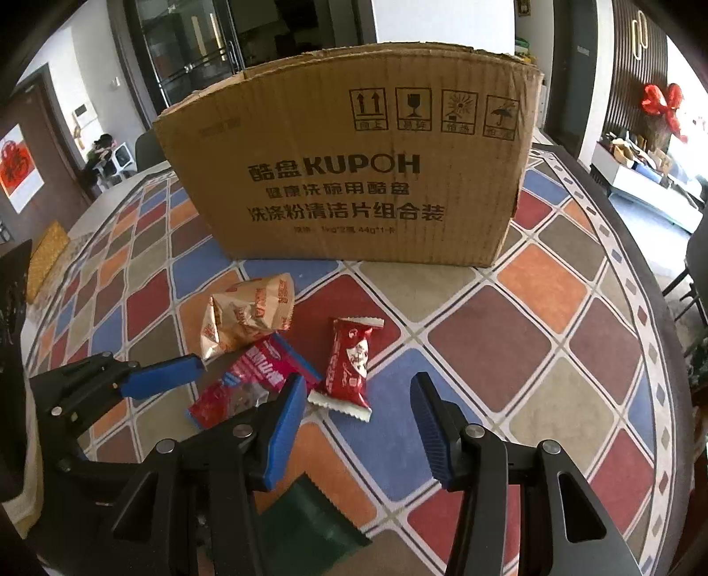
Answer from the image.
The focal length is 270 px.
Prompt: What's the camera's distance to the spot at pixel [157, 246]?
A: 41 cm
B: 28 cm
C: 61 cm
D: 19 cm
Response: B

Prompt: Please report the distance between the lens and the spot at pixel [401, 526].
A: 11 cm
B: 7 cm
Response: A

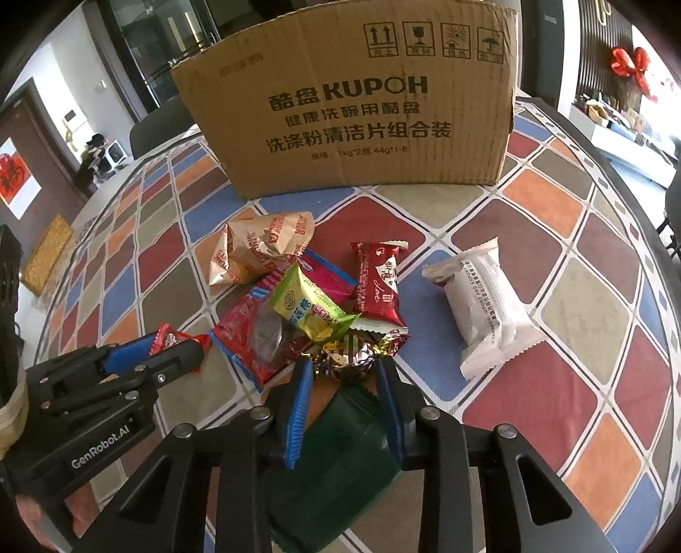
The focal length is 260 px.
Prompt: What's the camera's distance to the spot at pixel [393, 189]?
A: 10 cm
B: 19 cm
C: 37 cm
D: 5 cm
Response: B

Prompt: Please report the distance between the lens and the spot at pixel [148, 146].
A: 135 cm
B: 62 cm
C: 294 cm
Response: B

